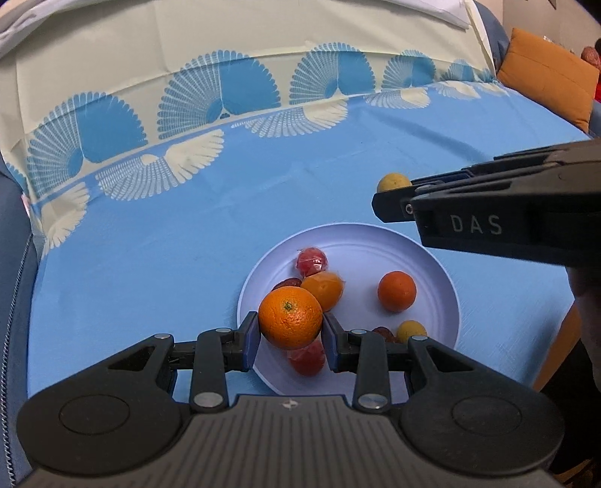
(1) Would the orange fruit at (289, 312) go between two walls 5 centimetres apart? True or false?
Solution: true
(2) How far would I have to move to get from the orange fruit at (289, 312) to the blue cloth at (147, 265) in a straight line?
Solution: Approximately 26.0 centimetres.
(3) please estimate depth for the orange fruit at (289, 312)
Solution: That's 13.8 centimetres.
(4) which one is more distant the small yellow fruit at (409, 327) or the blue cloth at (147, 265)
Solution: The blue cloth is further.
